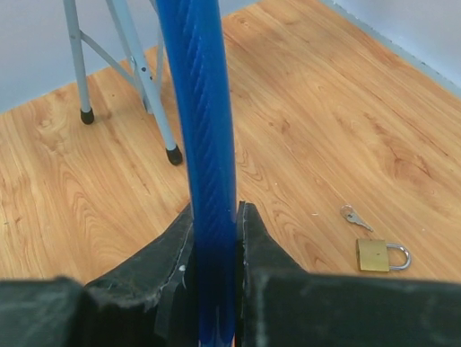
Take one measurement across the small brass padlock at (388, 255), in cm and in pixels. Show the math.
Physical size ≈ 6.0 cm
Edges: (358, 254), (410, 257)
Size in the image = √((410 − 358)² + (257 − 254)²) = 52 px
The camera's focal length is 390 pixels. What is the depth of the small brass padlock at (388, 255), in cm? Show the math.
Distance = focal length × physical size ÷ size in the image = 390 × 6.0 ÷ 52 = 45.0 cm
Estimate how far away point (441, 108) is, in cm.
55.5
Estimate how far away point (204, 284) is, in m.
0.101
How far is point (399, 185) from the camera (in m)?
0.486
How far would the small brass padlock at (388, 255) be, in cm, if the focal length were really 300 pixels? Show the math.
Distance = focal length × physical size ÷ size in the image = 300 × 6.0 ÷ 52 = 34.6 cm
